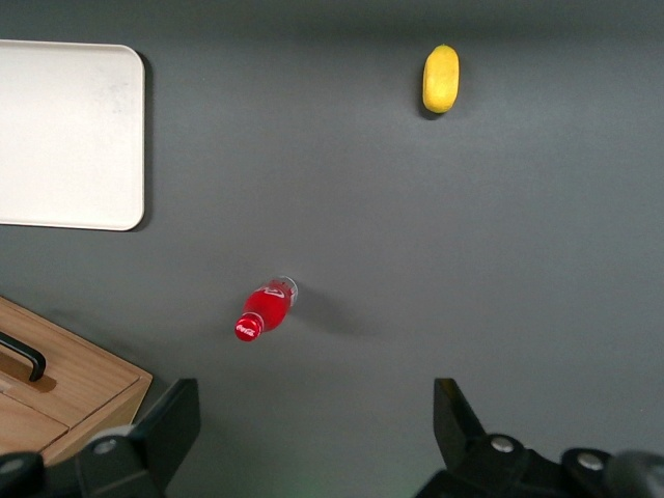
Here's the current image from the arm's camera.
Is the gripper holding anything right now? No, nothing
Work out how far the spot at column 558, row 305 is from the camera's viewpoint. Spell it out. twenty-four inches
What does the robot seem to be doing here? It seems to be hovering over a grey surface, perhaps about to pick something up.
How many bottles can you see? There is one bottle.
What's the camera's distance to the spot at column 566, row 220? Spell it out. twenty-three inches
